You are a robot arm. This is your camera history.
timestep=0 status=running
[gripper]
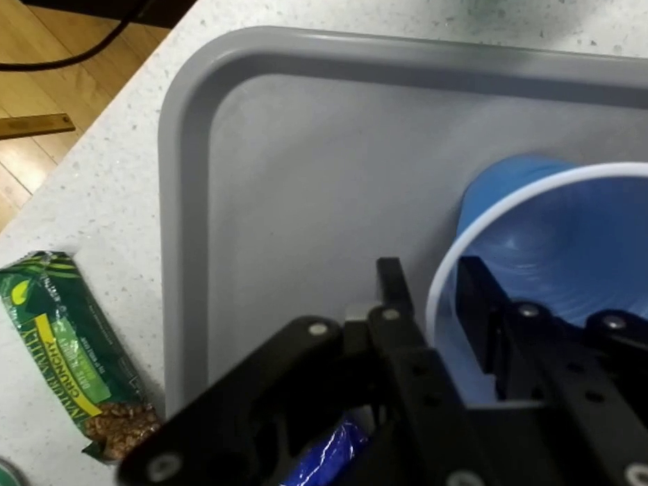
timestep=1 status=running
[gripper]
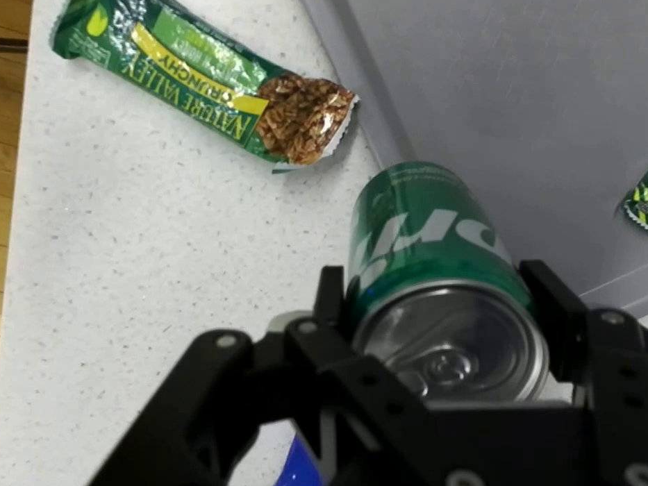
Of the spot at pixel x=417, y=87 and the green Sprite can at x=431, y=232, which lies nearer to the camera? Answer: Pretty sure it's the green Sprite can at x=431, y=232.
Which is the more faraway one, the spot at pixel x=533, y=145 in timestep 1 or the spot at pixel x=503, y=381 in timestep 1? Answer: I'd go with the spot at pixel x=533, y=145 in timestep 1.
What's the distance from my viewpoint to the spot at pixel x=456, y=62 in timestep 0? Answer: Depth: 21.4 centimetres.
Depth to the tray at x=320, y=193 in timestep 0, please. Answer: Around 25.9 centimetres.
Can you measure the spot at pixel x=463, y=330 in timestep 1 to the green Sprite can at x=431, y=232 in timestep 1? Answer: About 3.1 centimetres, straight-line.
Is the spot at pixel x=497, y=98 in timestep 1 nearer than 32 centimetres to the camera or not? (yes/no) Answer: Yes.
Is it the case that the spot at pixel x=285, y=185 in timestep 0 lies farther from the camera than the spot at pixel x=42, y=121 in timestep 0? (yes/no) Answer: No.
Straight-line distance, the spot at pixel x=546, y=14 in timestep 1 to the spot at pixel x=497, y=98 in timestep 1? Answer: Estimated: 4.4 centimetres.
